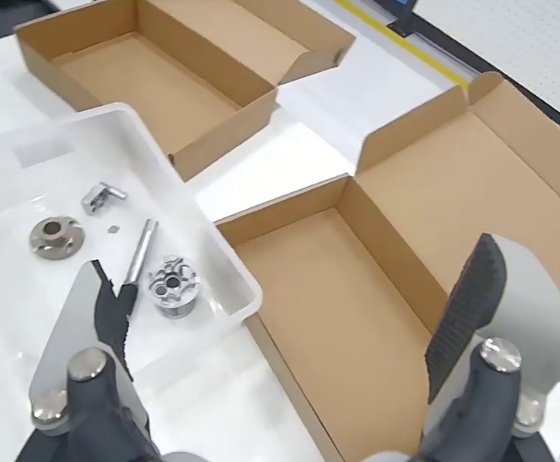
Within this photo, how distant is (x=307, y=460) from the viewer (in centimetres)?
35.9

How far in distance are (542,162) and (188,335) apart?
0.508m

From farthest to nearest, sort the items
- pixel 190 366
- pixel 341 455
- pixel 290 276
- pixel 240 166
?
pixel 240 166 > pixel 290 276 > pixel 190 366 > pixel 341 455

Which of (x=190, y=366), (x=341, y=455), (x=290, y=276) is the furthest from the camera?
(x=290, y=276)

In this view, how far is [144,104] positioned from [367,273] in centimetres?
41.7

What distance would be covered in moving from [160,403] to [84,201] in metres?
0.247

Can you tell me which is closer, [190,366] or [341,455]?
[341,455]

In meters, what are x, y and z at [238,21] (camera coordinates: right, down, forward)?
(-0.084, -0.389, 0.674)

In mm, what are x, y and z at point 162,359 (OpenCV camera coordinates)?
(-115, 126, 361)

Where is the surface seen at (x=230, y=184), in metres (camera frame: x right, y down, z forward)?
(-0.074, -0.059, 0.514)

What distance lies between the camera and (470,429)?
0.064 meters

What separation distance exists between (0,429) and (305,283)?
319 millimetres

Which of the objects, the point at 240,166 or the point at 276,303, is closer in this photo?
the point at 276,303

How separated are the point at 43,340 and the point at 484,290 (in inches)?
16.17

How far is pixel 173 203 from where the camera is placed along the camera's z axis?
426mm

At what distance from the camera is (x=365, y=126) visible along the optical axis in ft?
4.999

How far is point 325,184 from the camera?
1.538ft

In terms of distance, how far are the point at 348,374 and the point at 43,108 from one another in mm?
542

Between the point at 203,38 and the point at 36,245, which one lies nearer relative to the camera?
the point at 36,245

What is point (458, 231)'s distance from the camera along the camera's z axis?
1.485ft

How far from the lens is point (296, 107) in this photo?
1.508 metres

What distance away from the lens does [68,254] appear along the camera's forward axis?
0.416 meters

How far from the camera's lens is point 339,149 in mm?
1428
